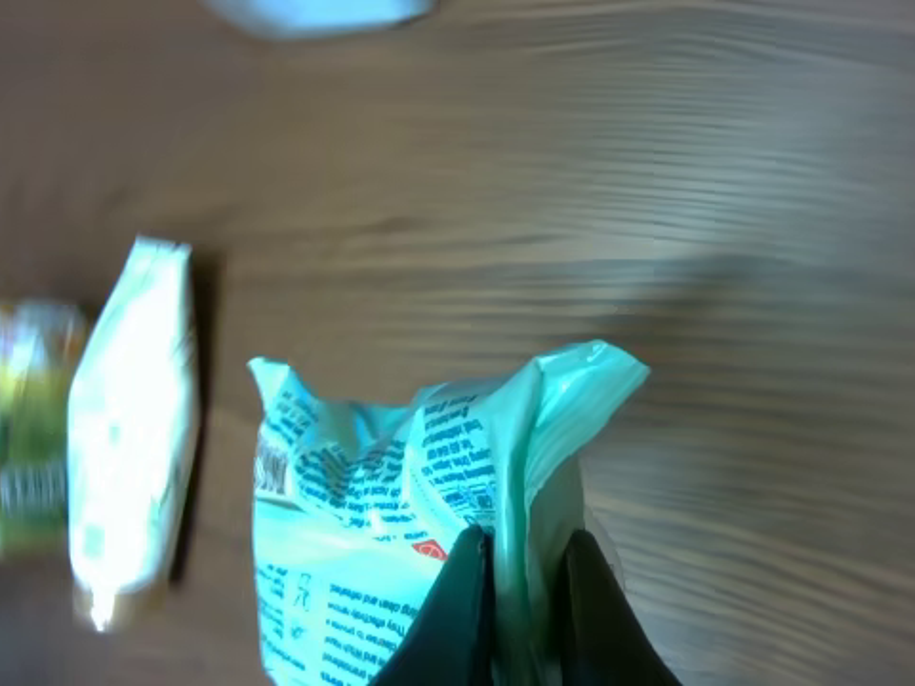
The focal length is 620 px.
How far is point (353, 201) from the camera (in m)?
0.319
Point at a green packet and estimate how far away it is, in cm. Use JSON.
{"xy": [8, 464], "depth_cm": 34.3}
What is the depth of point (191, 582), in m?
0.378
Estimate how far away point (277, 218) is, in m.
0.333
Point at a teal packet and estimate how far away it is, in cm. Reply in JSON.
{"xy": [382, 477], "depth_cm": 11.2}
